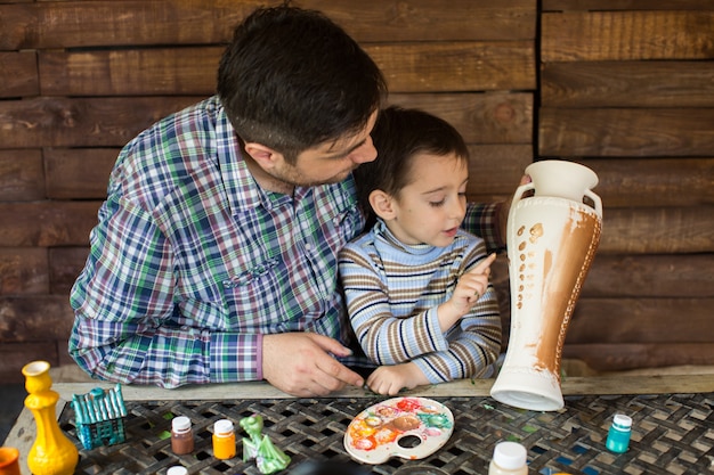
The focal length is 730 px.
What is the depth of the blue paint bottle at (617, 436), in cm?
109.9
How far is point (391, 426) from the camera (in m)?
1.154
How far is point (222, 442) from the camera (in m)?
1.094
